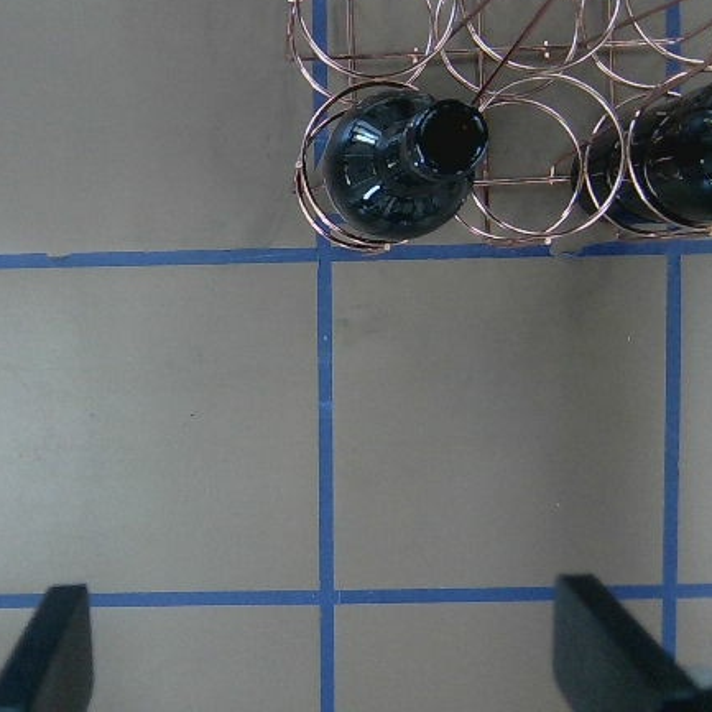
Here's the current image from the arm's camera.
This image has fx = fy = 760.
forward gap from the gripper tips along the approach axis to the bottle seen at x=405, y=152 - 13 centimetres
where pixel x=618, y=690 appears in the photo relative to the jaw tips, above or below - below
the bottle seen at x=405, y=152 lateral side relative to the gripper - right
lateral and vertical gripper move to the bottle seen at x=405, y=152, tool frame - 4 centimetres right / 11 centimetres up
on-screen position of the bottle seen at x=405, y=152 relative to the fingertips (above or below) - above
